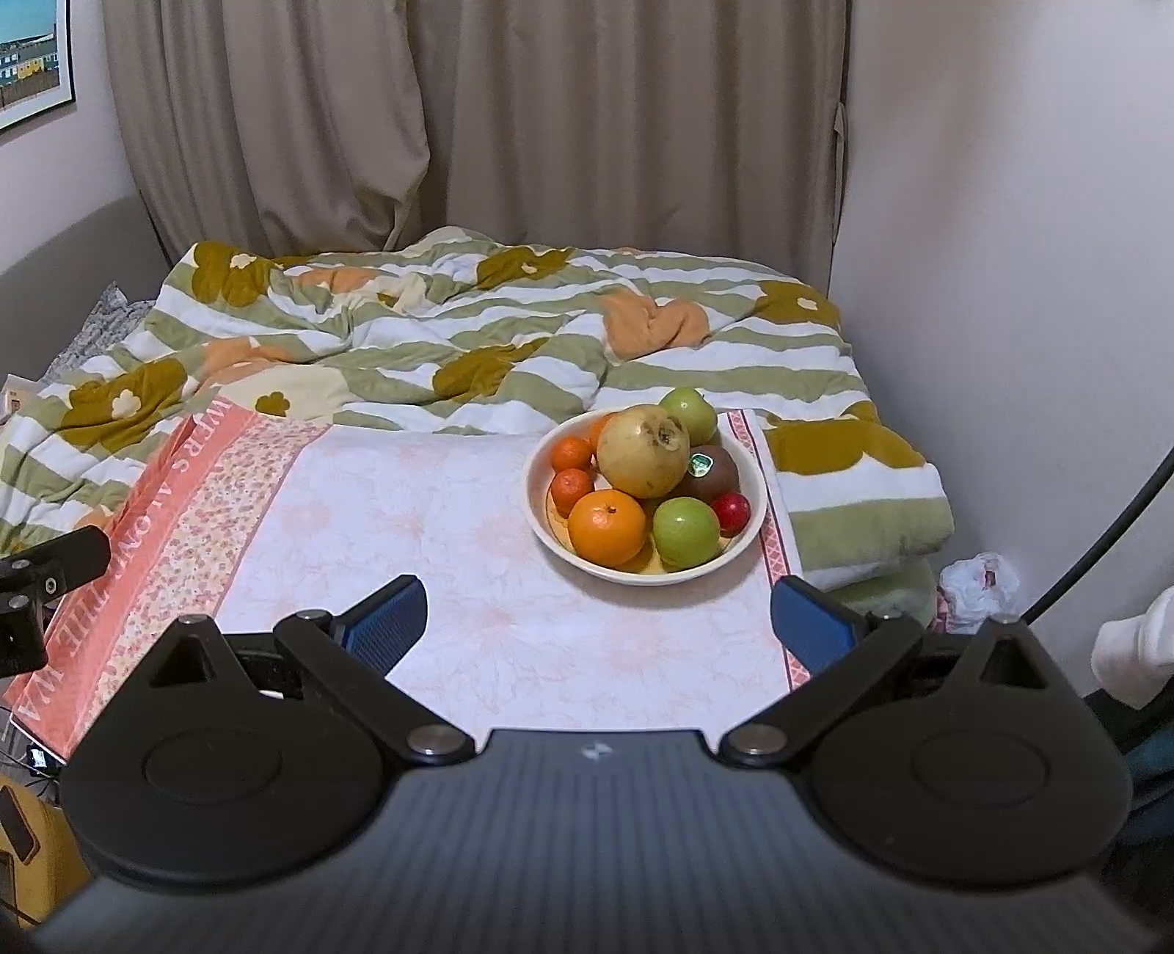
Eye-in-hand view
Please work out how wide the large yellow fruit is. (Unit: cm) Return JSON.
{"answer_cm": 7.1}
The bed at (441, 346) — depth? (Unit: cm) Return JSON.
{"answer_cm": 98.7}
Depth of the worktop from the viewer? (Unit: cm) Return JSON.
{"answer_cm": 45.7}
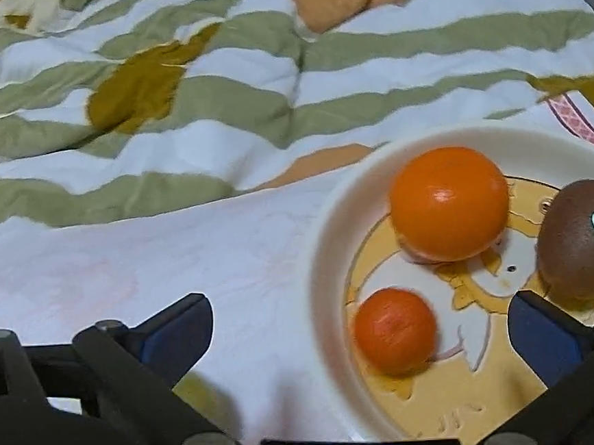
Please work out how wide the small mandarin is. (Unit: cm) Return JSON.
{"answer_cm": 3.5}
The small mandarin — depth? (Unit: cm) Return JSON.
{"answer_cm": 20.0}
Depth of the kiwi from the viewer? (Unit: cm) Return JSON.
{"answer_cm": 21.4}
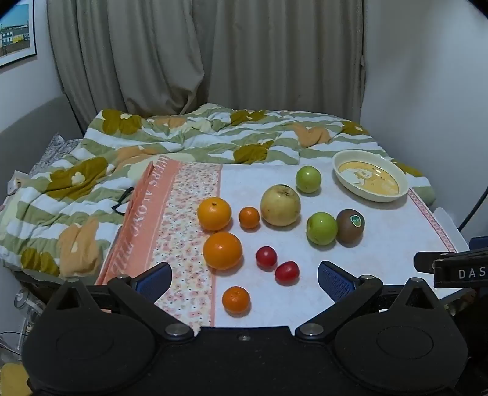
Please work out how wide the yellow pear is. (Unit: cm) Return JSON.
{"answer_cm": 6.9}
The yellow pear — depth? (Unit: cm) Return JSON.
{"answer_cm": 36.4}
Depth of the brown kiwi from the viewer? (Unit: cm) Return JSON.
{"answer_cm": 34.3}
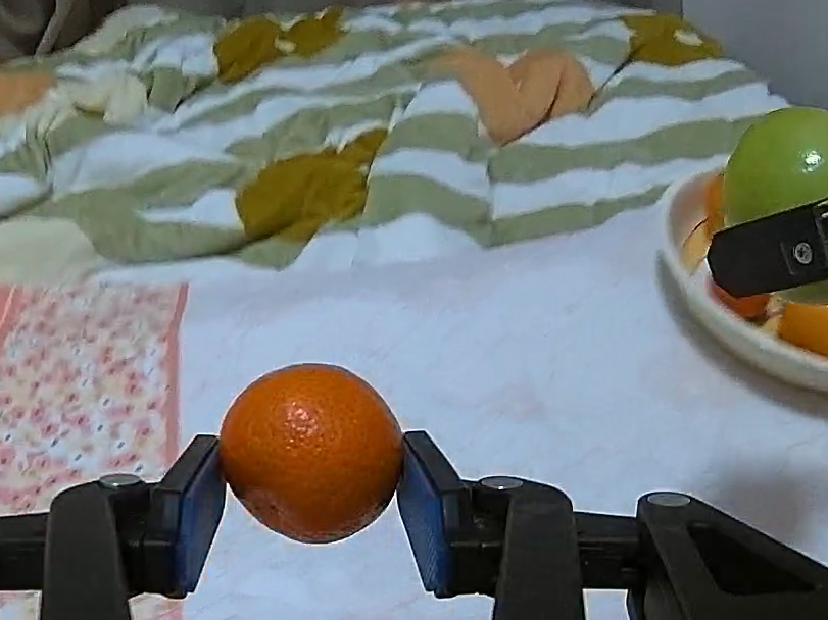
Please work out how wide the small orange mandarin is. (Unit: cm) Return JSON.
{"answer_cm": 3.3}
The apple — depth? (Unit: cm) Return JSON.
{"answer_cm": 17.2}
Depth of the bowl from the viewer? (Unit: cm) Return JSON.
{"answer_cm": 29.0}
